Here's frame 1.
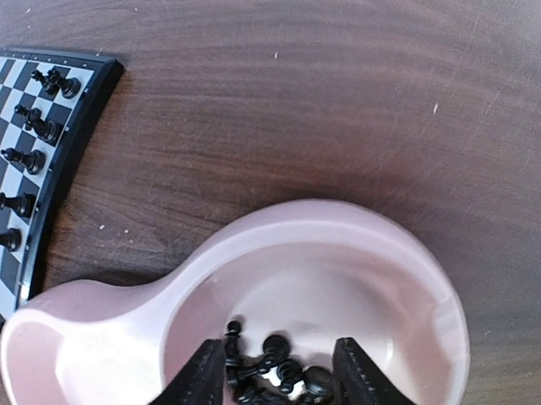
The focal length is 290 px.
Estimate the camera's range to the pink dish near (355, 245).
10.1 centimetres.

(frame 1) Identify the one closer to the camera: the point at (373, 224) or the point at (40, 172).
The point at (373, 224).

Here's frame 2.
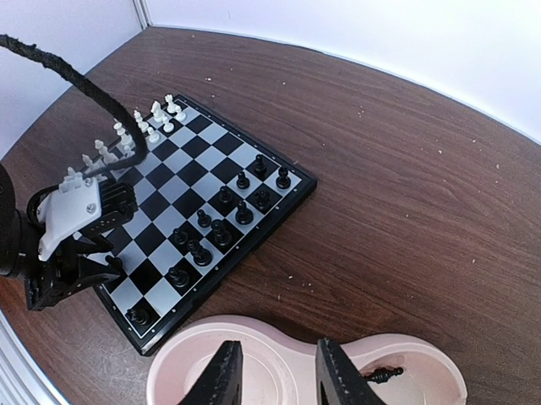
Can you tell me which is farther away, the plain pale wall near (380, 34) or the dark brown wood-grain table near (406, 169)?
The plain pale wall.

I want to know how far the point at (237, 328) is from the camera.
22.4 centimetres.

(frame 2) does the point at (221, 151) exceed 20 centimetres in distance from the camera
Yes.

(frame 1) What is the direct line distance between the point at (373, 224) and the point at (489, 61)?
17.2 centimetres.

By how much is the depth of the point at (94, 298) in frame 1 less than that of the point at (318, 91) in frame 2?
31.5 centimetres.

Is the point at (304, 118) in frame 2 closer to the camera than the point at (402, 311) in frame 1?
No.

